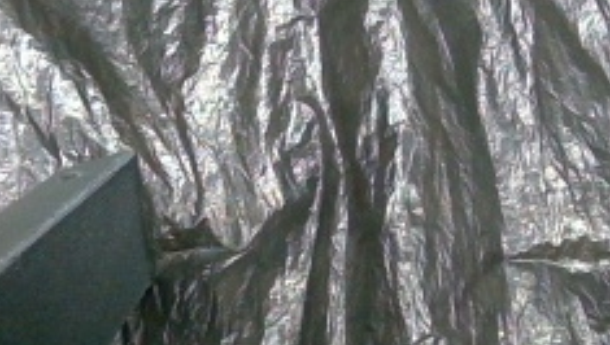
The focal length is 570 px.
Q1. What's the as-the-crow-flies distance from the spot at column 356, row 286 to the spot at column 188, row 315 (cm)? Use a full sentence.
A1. Between the spot at column 356, row 286 and the spot at column 188, row 315, the distance is 2.7 cm.

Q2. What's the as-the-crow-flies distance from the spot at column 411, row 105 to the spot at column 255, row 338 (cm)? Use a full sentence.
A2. Between the spot at column 411, row 105 and the spot at column 255, row 338, the distance is 4.7 cm.

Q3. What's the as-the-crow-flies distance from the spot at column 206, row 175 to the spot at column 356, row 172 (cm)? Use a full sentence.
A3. Between the spot at column 206, row 175 and the spot at column 356, row 172, the distance is 2.6 cm.

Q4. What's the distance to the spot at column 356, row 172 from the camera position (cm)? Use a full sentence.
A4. The range from the camera to the spot at column 356, row 172 is 9.7 cm.

